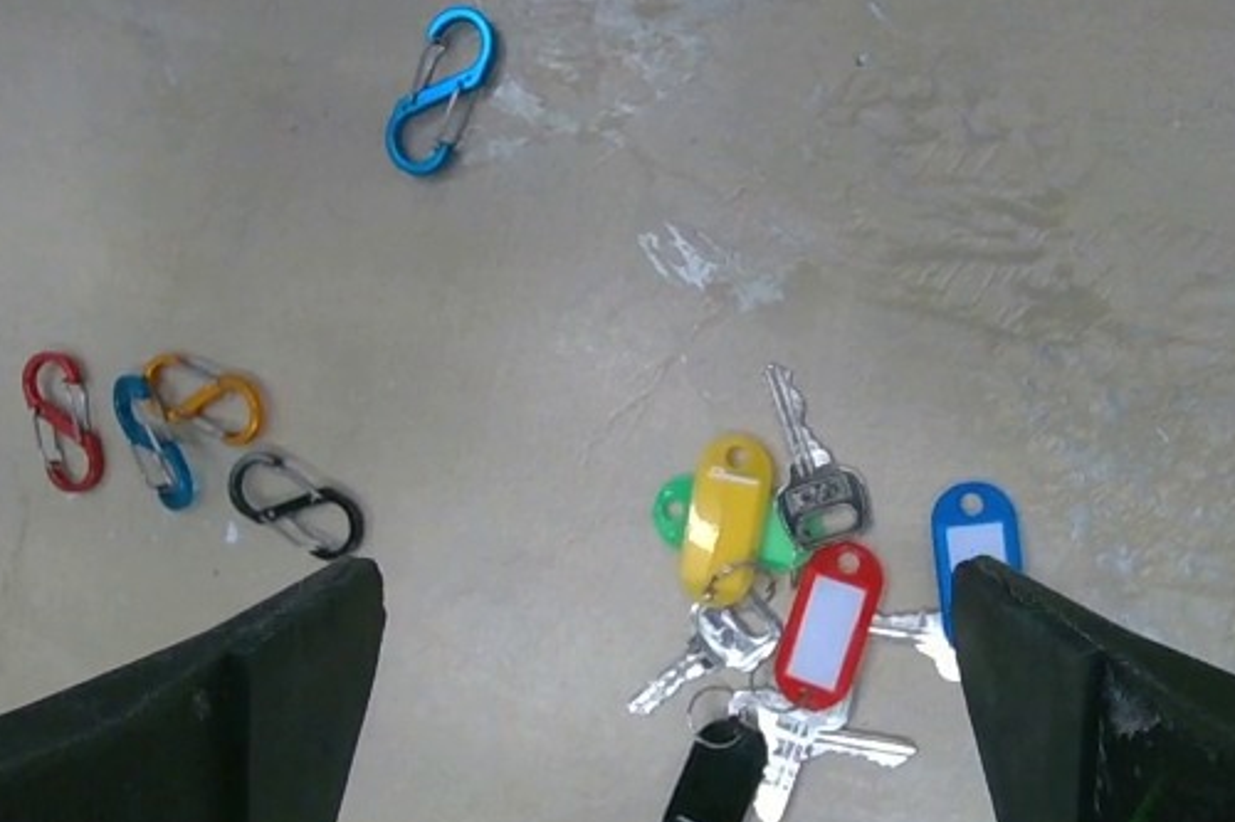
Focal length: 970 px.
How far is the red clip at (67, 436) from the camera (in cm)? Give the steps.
Physical size ≈ 5.2 cm
Opposite edges: (44, 351), (82, 490)
Size in pixels = √((82 - 44)² + (490 - 351)²) = 144 px
Distance = focal length × physical size / size in pixels = 970 × 5.2 / 144 = 35.0 cm
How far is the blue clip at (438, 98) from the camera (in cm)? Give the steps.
Physical size ≈ 5.2 cm
Opposite edges: (407, 172), (476, 11)
Size in pixels = √((476 - 407)² + (172 - 11)²) = 175 px
Distance = focal length × physical size / size in pixels = 970 × 5.2 / 175 = 28.8 cm
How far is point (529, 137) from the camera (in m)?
0.291
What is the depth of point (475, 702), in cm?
31.0
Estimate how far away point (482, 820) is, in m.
0.312
